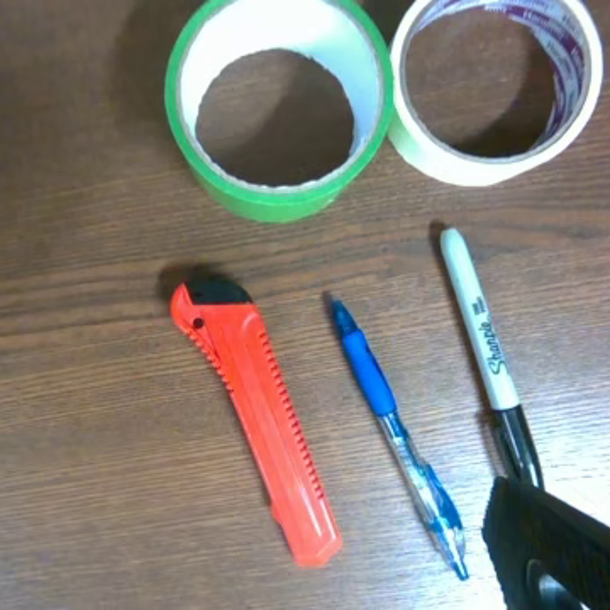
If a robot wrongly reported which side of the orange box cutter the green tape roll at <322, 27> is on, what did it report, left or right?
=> left
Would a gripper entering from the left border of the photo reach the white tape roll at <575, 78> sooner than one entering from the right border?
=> no
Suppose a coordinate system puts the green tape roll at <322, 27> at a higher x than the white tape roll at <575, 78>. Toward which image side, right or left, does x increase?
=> left
